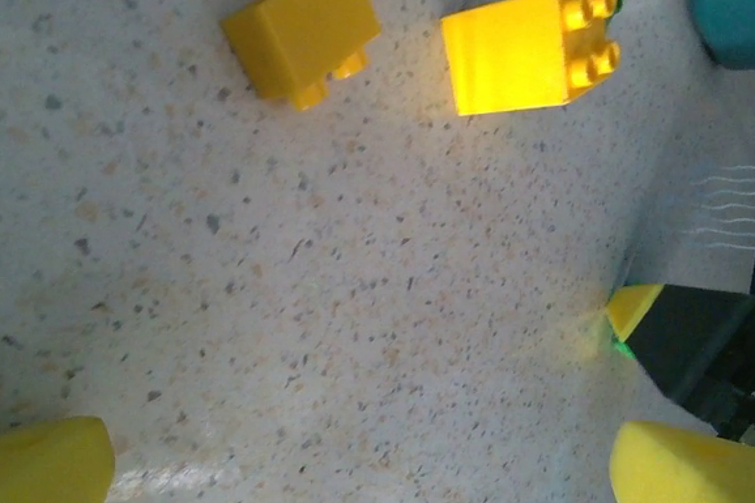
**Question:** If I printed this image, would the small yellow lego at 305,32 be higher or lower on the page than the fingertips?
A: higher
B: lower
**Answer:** A

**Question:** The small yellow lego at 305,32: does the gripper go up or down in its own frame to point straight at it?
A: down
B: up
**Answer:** B

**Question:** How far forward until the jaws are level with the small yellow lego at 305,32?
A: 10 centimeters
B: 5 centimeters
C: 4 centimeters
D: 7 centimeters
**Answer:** B

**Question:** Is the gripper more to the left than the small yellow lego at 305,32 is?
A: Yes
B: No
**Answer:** B

